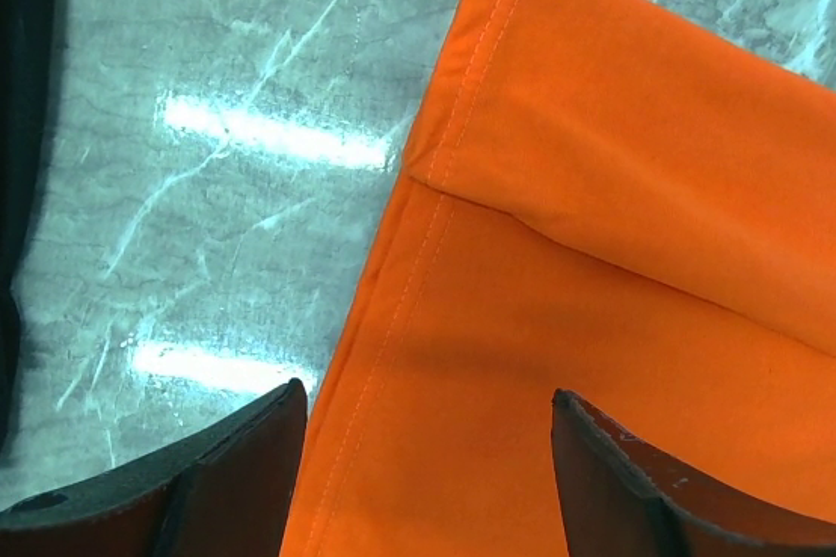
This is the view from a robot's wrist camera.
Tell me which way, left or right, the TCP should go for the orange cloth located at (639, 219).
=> That's right.
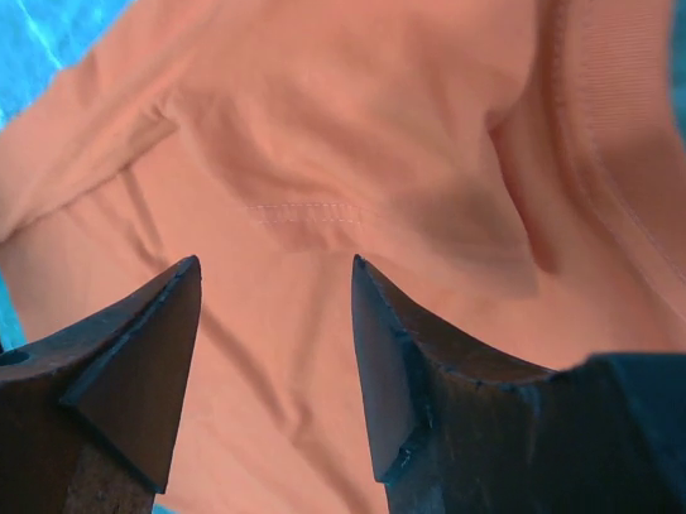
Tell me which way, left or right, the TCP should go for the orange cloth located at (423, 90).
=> That's right.
